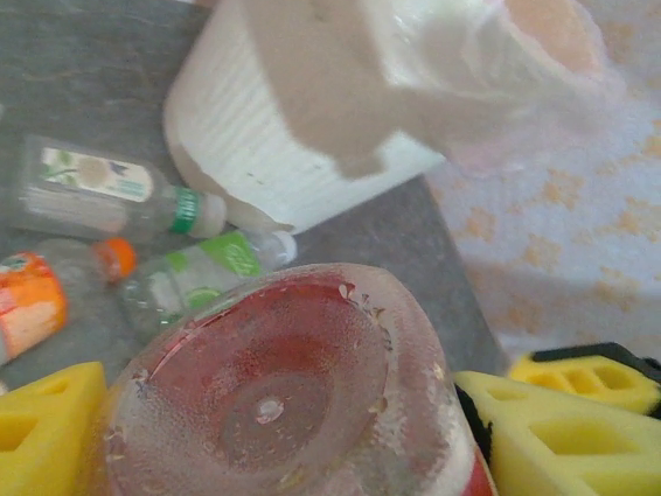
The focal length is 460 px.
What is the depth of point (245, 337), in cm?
9.0
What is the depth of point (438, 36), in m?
0.232
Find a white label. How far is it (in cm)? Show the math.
Pixel: (112, 177)
Edges: (42, 162), (152, 187)
Span in the image = √((152 - 42)² + (187 - 162)²) = 113 px
Physical span ≈ 7.7 cm
Depth = focal length × physical span / span in the image = 460 × 7.7 / 113 = 31.3 cm
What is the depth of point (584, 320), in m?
0.603
